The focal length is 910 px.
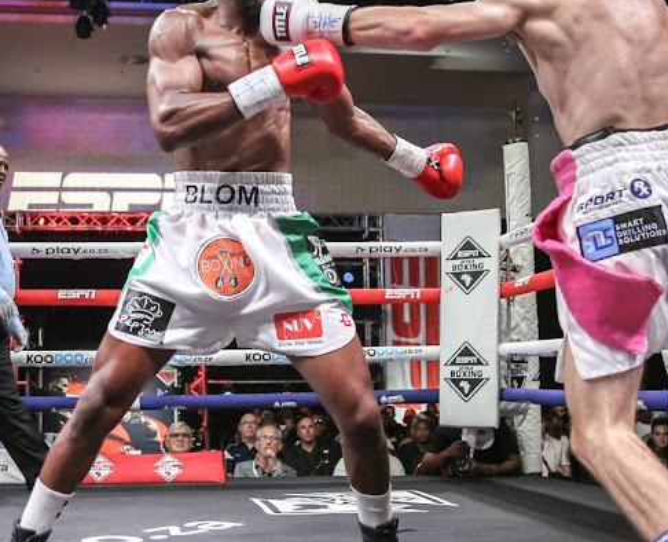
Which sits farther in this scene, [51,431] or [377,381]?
[377,381]

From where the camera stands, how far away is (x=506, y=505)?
2.97 metres

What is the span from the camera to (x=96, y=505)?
3131mm

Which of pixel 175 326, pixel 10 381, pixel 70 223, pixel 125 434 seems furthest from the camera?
pixel 70 223

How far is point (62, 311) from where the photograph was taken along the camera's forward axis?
858 cm

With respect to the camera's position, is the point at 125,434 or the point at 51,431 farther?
the point at 51,431

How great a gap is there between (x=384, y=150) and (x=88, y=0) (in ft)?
18.0

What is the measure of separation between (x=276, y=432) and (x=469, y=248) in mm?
1409

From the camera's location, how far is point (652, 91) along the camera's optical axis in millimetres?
1608

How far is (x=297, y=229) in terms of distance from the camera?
1919mm

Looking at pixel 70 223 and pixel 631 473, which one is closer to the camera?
pixel 631 473

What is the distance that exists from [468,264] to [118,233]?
5949mm

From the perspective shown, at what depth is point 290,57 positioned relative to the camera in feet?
5.28

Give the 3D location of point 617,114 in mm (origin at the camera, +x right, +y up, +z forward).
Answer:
(497, 273, 1595)

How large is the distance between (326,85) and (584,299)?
58cm

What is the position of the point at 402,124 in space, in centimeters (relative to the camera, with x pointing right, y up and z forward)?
(72, 153, 962)

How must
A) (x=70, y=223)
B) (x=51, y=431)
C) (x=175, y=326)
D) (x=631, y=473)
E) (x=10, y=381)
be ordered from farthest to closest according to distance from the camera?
(x=70, y=223)
(x=51, y=431)
(x=10, y=381)
(x=175, y=326)
(x=631, y=473)

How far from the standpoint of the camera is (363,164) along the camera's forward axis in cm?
936

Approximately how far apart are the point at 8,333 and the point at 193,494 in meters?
0.95

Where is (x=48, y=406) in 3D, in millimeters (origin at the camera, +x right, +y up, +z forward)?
(-1208, -575, 3885)

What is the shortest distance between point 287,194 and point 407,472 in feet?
11.1

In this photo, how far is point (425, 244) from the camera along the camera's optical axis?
4.09 metres

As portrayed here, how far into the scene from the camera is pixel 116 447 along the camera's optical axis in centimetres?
439
